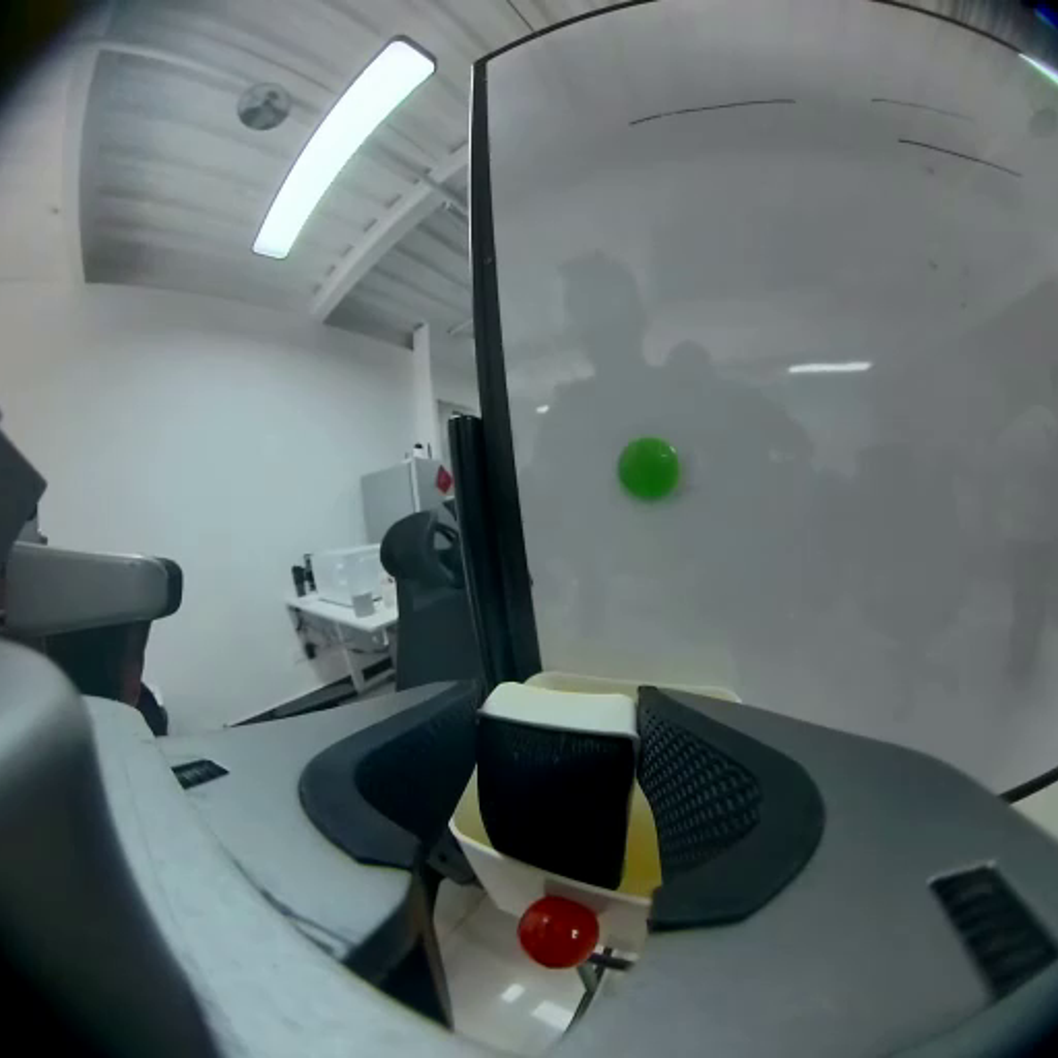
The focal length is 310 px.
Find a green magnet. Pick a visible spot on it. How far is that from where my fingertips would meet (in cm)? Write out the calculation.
Where the fingertips would meet: at (546, 674), depth ≈ 10.7 cm
Green magnet: at (649, 470), depth ≈ 15.9 cm
Forward = object depth - fingertip depth = 15.9 - 10.7 = 5.2 cm
Right of the fingertips ≈ 5.1 cm
Down from the fingertips ≈ -8.3 cm
Total distance = sqrt(forward^2 + right^2 + down^2) = sqrt(5.2^2 + 5.1^2 + (-8.3)^2) = 11.0 cm
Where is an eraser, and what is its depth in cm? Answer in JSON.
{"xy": [558, 796], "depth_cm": 7.8}
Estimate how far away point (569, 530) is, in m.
0.186
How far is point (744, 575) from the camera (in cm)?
14.8
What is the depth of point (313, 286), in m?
1.560
